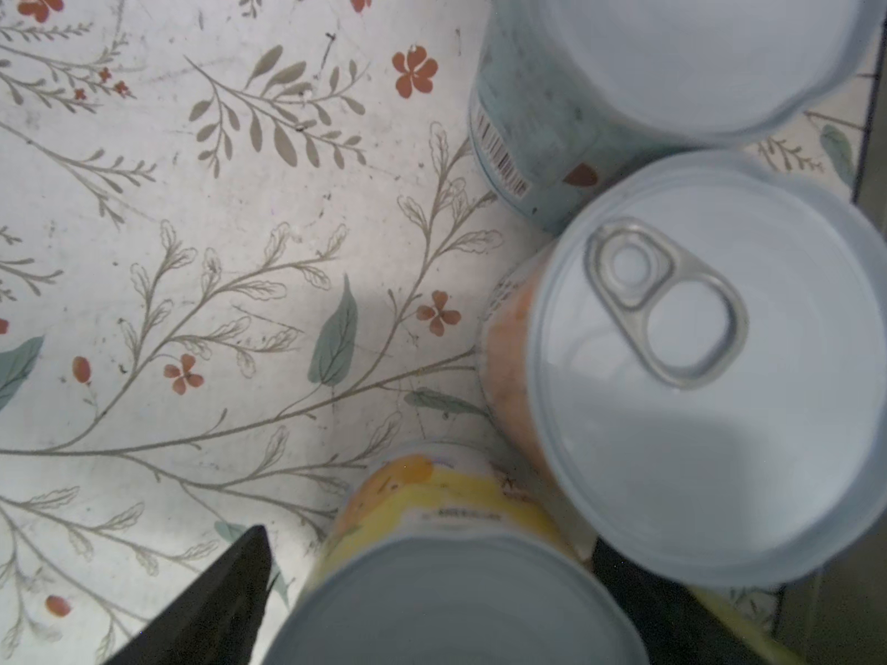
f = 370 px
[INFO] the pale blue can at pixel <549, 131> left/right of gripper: Right
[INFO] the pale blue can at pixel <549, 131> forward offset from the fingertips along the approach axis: 0.04 meters
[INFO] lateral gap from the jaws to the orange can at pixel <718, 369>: 0.05 meters right
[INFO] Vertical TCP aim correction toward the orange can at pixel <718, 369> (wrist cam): Up
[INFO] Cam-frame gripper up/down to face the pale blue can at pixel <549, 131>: Up
